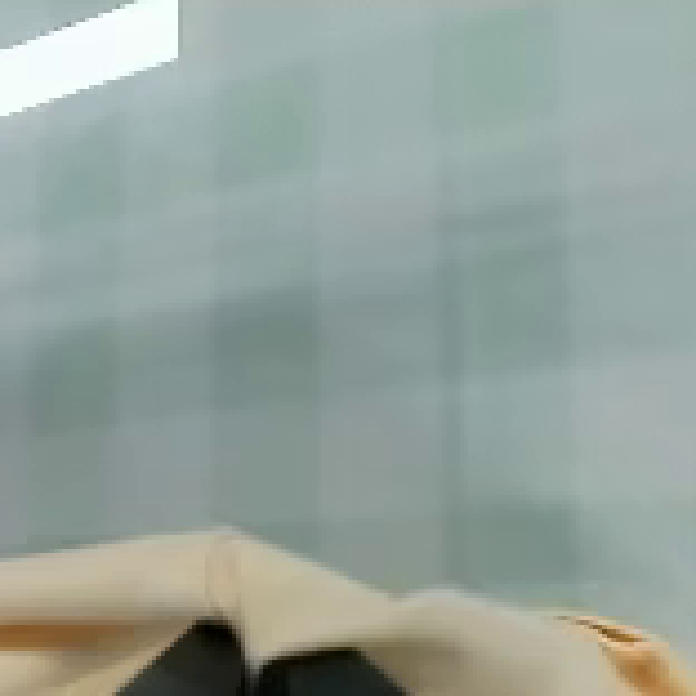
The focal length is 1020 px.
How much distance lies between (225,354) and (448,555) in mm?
104

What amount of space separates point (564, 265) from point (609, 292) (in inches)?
0.61

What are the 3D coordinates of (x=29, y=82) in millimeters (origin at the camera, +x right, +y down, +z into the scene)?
(-126, -105, 404)

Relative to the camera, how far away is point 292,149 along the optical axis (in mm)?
351

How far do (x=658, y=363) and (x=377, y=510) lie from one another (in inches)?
3.47

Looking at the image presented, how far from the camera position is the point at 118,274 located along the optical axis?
0.370 meters

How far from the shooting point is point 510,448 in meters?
0.293

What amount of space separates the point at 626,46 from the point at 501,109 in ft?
0.125

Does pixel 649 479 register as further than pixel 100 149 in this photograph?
No

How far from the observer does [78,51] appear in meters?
0.397

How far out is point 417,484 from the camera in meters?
0.301

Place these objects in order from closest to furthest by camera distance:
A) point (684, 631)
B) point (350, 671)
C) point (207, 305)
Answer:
point (350, 671) < point (684, 631) < point (207, 305)

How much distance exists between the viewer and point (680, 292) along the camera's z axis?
11.35 inches

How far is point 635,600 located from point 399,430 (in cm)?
8.2

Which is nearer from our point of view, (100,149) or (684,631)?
(684,631)

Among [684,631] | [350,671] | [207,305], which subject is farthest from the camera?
[207,305]

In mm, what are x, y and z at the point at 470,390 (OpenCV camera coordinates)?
(36, 13, 305)

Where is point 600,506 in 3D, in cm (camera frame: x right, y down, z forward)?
(6.7, 4.2, 27.8)

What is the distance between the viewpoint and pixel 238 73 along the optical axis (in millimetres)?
367

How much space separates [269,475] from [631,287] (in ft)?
0.398

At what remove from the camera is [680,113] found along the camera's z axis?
303 mm

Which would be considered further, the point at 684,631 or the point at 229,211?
the point at 229,211

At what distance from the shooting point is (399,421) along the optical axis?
0.311 meters
